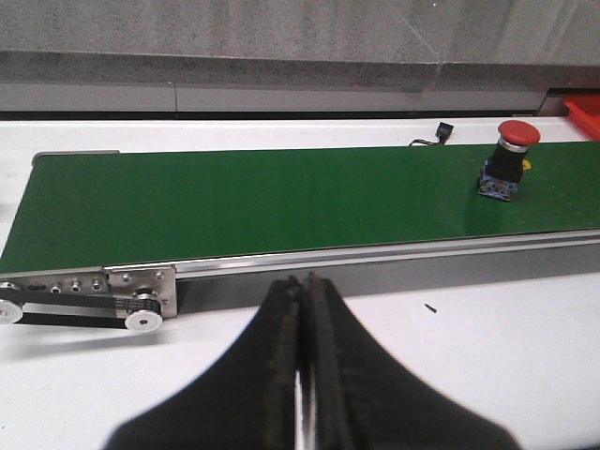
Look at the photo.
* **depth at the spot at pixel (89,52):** 0.560 m
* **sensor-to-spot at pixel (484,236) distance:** 0.429 m
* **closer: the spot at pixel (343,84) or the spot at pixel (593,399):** the spot at pixel (593,399)
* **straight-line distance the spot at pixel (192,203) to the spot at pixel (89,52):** 0.278 m
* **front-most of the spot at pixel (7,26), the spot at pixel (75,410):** the spot at pixel (75,410)
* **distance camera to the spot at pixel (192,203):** 0.420 m
